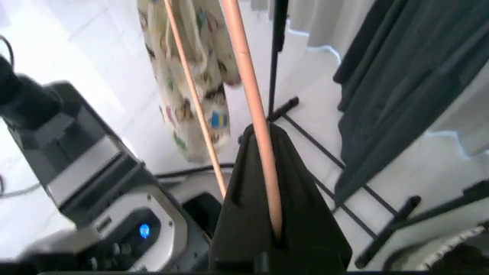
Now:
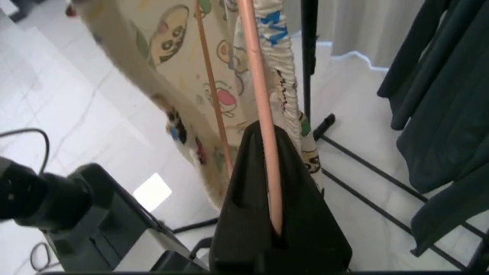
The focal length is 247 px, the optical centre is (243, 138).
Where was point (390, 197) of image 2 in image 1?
[330, 175]
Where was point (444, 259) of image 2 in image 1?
[360, 226]
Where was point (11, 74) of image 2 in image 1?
out of view
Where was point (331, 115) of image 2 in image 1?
[296, 98]
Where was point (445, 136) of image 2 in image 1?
[367, 113]
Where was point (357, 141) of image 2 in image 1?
[314, 124]
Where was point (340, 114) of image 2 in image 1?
[304, 99]
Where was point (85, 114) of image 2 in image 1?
[58, 58]
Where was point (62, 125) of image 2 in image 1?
[31, 65]
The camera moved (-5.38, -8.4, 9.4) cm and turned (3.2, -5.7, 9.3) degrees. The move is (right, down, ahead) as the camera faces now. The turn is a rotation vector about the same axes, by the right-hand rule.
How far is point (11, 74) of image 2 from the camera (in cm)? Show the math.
In image 1: out of view, so can't triangulate
Estimated depth ≈ 208.8 cm
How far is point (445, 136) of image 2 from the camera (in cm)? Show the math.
In image 1: (367, 113)
Lens distortion: small
Corrected for the turn = (367, 113) rotated by (-3.2, 5.7, -9.3) degrees = (393, 103)
Disparity in x = 393 - 445 = -52 px
Pixels from centre = 393 - 243 = 150 px
Depth = (focal length · move right - pixels from centre · move ahead) / disparity = (247 · (-5.38) - 150 · 9.4) / (-52) = (-1328.86 - 1410) / (-52) = -2738.86 / (-52) = 52.7 cm
